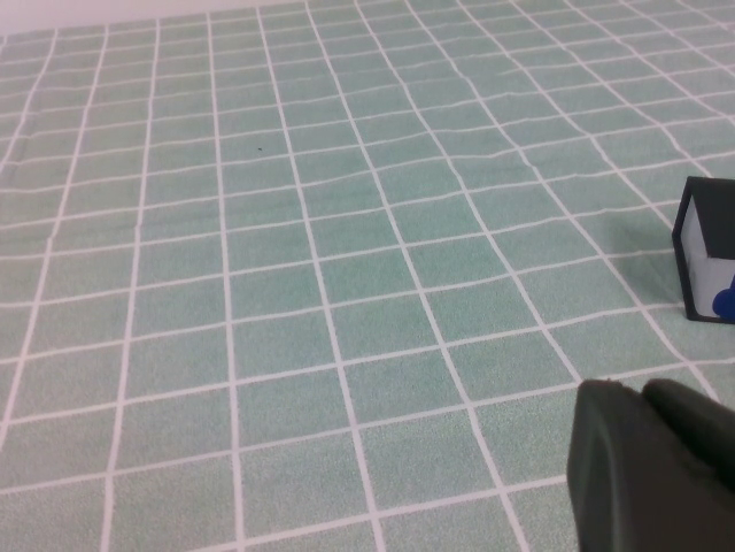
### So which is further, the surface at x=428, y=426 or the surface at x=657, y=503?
Looks like the surface at x=428, y=426.

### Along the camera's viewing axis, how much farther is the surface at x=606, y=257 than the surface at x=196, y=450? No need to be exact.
Something like 7 centimetres.

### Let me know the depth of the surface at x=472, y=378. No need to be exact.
The depth is 30 centimetres.

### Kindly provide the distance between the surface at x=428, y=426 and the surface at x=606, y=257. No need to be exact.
Looks like 14 centimetres.

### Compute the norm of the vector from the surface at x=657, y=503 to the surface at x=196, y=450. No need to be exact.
Just about 24 centimetres.

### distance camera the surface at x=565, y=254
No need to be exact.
That's 36 centimetres.

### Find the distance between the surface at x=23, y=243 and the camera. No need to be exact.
Its depth is about 41 centimetres.

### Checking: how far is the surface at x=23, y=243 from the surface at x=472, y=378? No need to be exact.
It's about 28 centimetres.

